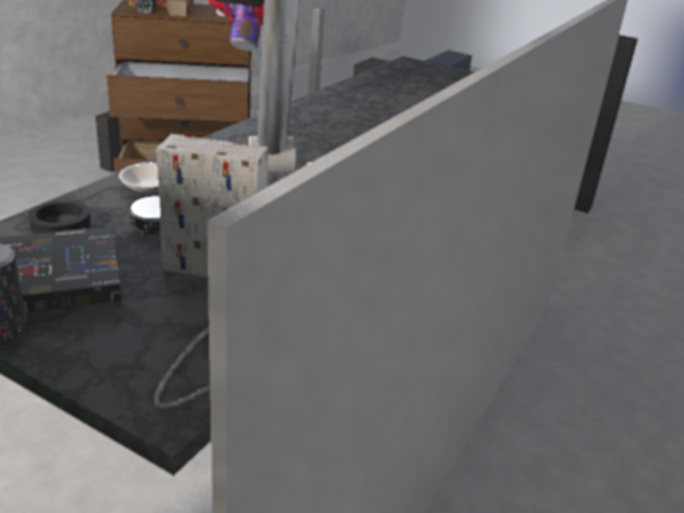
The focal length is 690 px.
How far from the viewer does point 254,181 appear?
101.9 centimetres

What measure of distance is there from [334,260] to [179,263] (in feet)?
1.324

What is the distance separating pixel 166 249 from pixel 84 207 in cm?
23.4

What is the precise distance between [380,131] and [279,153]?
1.437ft

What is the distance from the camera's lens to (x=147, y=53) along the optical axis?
2589 mm

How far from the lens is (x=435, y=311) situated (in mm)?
1237

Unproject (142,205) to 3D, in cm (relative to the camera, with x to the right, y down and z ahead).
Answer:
(-35.2, -9.0, 123.5)

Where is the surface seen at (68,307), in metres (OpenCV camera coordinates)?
(-0.397, 0.073, 1.023)

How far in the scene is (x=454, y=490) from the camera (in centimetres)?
179.0

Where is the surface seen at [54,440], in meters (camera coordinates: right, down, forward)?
(-0.741, 0.473, 1.840)

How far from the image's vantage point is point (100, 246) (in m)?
1.115

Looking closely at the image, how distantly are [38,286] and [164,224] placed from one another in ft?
0.648

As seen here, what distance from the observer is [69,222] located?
3.900 ft

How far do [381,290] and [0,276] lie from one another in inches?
19.40

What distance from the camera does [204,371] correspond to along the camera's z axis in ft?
3.042

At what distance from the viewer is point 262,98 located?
3.753 ft

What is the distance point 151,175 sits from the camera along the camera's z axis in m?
1.405
